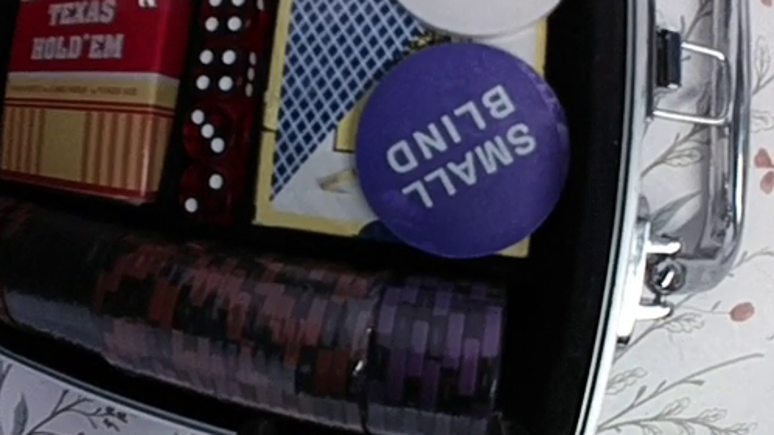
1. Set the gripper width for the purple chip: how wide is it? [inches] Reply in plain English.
Around 1.8 inches, I'd say.
